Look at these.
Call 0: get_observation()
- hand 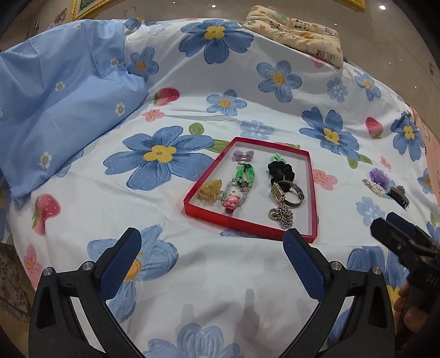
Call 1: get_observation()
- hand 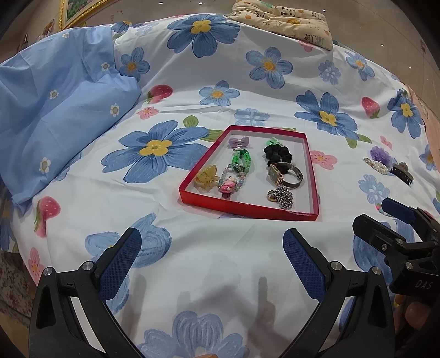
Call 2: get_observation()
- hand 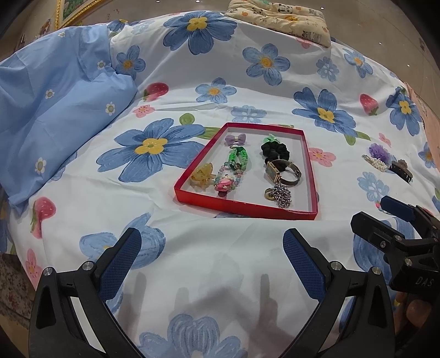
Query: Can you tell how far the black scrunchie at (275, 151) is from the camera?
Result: I'd say 34.0 cm.
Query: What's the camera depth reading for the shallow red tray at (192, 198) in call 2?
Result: It's roughly 24.9 cm from the lens.
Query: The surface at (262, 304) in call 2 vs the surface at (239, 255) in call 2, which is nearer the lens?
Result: the surface at (262, 304) in call 2
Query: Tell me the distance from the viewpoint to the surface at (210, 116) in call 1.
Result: The depth is 52.6 cm.
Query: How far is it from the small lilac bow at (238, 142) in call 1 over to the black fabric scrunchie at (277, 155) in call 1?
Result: Around 10.4 cm.
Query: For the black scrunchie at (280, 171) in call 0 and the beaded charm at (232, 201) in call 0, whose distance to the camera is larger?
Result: The black scrunchie is farther.
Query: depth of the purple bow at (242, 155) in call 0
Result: It's roughly 40.5 cm from the lens.
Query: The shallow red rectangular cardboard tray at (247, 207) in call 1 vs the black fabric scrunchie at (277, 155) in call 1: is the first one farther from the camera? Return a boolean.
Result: false
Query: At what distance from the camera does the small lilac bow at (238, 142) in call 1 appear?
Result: Around 39.7 cm.
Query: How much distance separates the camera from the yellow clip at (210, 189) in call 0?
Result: Roughly 28.9 cm.
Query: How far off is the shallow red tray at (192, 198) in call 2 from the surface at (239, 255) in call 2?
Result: Estimated: 12.3 cm.
